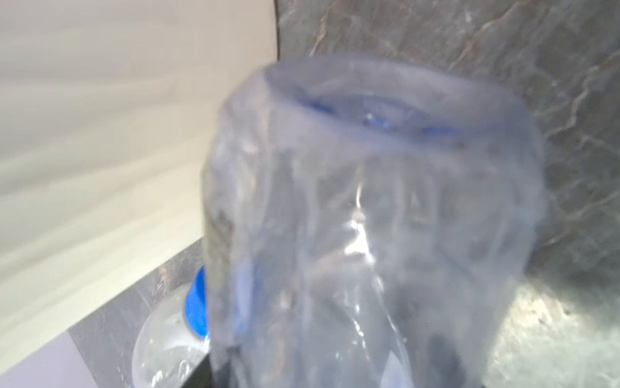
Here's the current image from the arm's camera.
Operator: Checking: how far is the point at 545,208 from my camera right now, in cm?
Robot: 8.9 centimeters.
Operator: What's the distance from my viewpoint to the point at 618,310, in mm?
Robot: 88 millimeters.
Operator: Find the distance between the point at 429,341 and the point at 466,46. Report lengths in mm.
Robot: 70 millimeters.
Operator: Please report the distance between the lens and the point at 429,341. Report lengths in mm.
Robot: 79 millimeters.
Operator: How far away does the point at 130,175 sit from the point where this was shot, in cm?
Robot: 9.4 centimeters.
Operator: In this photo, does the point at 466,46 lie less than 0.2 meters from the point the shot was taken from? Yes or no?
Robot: Yes.
